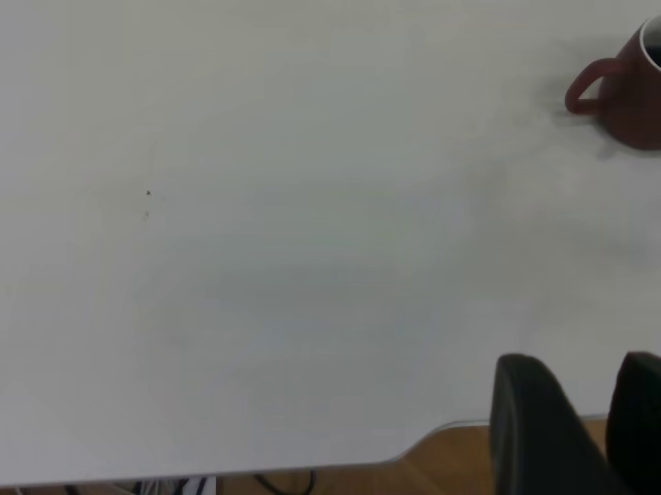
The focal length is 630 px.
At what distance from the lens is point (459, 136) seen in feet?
1.916

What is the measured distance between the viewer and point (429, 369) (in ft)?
1.608

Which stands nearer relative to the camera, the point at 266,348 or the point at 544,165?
the point at 266,348

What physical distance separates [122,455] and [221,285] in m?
0.148

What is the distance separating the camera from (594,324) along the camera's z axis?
0.504 m

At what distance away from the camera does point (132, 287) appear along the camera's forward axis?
0.524m

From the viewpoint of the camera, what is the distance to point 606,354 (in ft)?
1.618

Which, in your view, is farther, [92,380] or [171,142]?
[171,142]

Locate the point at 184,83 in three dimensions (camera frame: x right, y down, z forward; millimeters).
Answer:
(-148, -167, 615)

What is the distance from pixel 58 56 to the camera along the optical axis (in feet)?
2.070

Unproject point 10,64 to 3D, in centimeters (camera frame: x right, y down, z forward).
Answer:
(-32.1, -18.8, 62.8)

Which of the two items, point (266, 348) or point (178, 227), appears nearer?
point (266, 348)

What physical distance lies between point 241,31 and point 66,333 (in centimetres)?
34.1

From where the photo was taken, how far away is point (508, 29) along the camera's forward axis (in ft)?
2.096

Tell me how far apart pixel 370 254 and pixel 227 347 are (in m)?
0.140

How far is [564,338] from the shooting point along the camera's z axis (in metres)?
0.499

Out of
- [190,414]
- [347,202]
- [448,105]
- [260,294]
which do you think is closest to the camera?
[190,414]

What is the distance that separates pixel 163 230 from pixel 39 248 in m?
0.103

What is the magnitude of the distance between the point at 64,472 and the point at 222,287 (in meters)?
0.177

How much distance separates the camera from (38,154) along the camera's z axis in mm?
581

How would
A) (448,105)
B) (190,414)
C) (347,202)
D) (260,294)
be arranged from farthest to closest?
(448,105)
(347,202)
(260,294)
(190,414)

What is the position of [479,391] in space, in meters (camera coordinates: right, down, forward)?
(0.108, 0.104, 0.482)

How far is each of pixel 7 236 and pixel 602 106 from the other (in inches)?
20.95
